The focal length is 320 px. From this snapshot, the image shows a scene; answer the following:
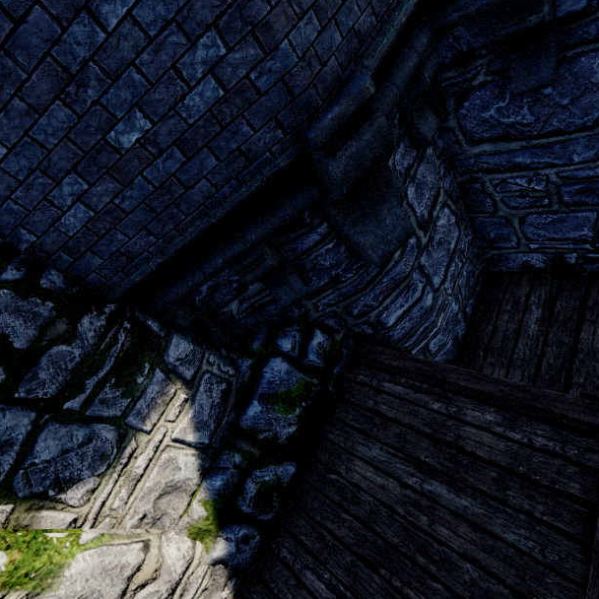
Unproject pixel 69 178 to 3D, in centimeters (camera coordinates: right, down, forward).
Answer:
(-134, -71, 182)

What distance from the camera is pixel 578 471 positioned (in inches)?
87.1

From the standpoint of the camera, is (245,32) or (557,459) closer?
(245,32)

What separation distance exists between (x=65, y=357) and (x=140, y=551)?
166cm

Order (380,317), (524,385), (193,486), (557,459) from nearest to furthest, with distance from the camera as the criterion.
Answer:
(557,459) → (524,385) → (193,486) → (380,317)

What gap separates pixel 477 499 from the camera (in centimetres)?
243

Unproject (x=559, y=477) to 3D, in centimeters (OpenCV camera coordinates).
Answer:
(182, 125, 225)

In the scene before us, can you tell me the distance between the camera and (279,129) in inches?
71.8

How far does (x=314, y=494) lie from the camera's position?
10.4 ft

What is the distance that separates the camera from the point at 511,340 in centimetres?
481

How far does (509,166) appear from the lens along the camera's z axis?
12.6 ft

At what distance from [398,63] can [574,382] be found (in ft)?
14.3

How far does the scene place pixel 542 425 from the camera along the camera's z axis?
2.46 meters

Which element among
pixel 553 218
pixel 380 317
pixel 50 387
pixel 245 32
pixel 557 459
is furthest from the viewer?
pixel 553 218

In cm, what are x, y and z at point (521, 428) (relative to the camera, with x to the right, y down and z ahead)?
(175, 101, 252)

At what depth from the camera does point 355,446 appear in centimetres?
318

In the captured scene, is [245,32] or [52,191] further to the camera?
[52,191]

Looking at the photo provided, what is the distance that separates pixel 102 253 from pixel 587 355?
222 inches

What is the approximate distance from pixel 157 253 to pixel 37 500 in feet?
6.12

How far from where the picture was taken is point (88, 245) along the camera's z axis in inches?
83.1

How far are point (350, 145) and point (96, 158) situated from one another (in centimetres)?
147

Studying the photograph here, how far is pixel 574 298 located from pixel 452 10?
418 cm

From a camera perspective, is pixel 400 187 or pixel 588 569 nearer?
pixel 588 569
